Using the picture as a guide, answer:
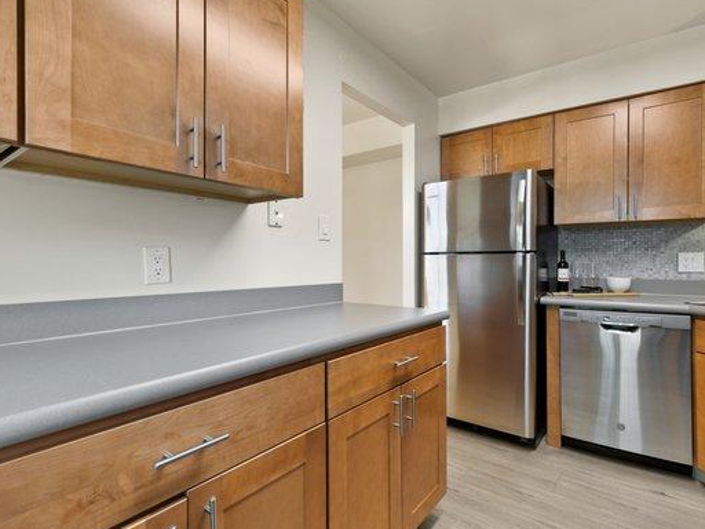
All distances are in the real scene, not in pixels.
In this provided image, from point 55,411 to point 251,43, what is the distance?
1122 mm

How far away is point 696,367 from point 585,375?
19.7 inches

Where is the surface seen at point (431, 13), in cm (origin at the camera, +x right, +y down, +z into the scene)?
(41, -130, 197)

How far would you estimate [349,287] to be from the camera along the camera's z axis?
423 cm

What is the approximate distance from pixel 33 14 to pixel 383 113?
1948 mm

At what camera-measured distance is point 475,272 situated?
2.42 metres

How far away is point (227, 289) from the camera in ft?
5.01

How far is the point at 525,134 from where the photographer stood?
259 centimetres

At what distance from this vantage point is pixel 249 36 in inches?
48.5

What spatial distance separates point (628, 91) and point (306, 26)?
1883 mm

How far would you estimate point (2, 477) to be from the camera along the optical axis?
552 mm

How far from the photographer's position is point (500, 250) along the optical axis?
2.32 m

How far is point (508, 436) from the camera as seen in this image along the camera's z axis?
2.39 m

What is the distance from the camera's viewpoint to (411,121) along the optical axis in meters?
2.66

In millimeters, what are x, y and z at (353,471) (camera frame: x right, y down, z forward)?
(4, 600, 1134)

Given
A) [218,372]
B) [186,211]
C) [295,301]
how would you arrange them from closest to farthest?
[218,372], [186,211], [295,301]

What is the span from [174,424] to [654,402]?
90.3 inches

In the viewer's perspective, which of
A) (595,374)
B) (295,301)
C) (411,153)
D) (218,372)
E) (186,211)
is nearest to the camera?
(218,372)

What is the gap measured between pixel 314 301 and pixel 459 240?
113cm

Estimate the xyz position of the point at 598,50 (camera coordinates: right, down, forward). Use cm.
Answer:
(149, -130, 226)

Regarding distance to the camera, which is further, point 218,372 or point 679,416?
point 679,416

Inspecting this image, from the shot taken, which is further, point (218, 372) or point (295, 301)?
point (295, 301)

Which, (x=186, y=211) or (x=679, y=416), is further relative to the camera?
(x=679, y=416)
